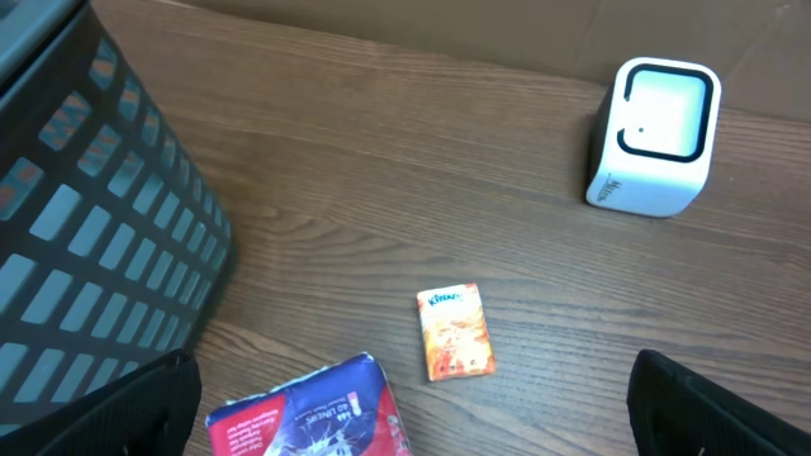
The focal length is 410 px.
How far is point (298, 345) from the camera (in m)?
0.370
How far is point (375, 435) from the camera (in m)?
0.287
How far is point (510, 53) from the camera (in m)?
0.483
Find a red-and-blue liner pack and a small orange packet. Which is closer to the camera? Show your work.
Red-and-blue liner pack: at (327, 416), depth ≈ 29.2 cm
Small orange packet: at (460, 356), depth ≈ 33.0 cm
Depths: 29.2 < 33.0
Answer: red-and-blue liner pack
